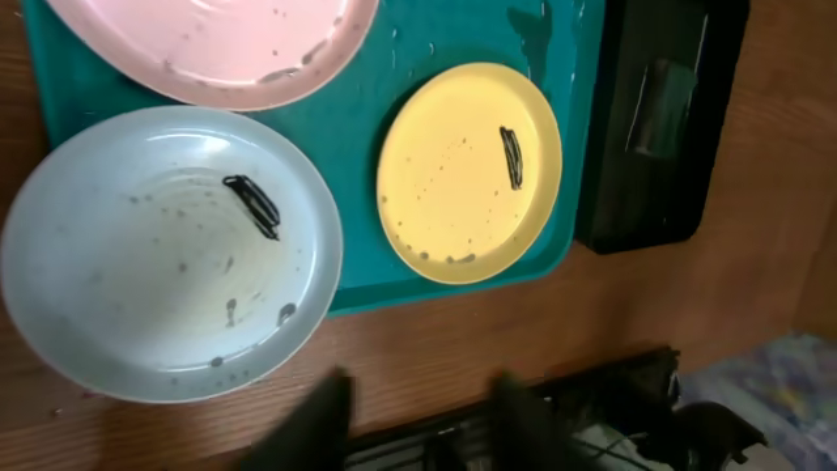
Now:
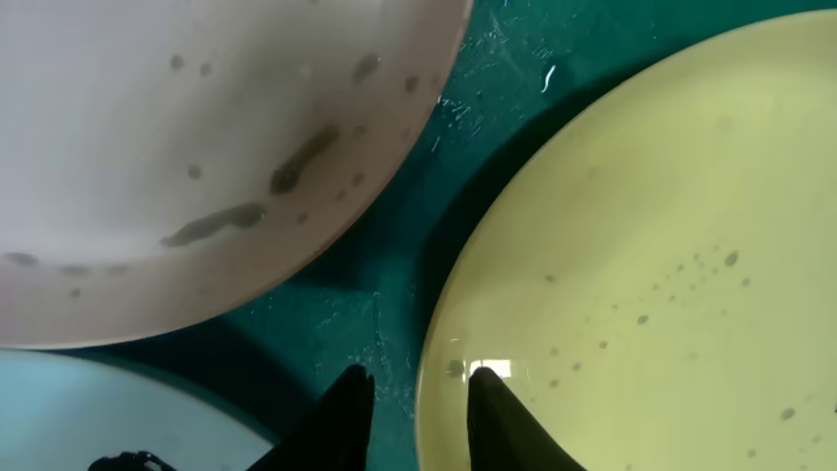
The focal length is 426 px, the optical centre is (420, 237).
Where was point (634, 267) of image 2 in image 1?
[426, 105]
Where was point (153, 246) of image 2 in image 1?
[255, 81]
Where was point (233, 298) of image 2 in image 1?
[298, 96]
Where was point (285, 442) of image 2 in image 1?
on the gripper
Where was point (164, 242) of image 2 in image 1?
[258, 81]
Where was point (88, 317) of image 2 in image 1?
[240, 102]
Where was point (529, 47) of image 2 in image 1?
[386, 20]
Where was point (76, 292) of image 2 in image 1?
[229, 96]
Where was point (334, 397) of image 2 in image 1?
on the gripper
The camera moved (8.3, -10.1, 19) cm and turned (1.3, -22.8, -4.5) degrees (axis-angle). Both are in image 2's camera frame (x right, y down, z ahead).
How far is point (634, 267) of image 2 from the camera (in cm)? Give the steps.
In image 1: (426, 105)
Lens distortion: small
Corrected for the turn = (426, 105) rotated by (-1.3, 22.8, 4.5) degrees = (617, 112)
Disparity in y = 112 - 267 = -155 px
Pixels from centre = 112 - 237 = -125 px
Depth = (focal length * move down - pixels from centre * move ahead) / disparity = (426 * (-10.1) - (-125) * 19) / (-155) = (-4302.6 - (-2375)) / (-155) = -1927.6 / (-155) = 12.4 cm
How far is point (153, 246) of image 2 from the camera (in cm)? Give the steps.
In image 1: (255, 81)
Lens distortion: small
Corrected for the turn = (255, 81) rotated by (-1.3, 22.8, 4.5) degrees = (444, 96)
Disparity in x = 444 - 153 = 291 px
Pixels from centre = 444 - 420 = 24 px
Depth = (focal length * move right - pixels from centre * move ahead) / disparity = (426 * 8.3 - 24 * 19) / 291 = (3535.8 - 456) / 291 = 3079.8 / 291 = 10.6 cm
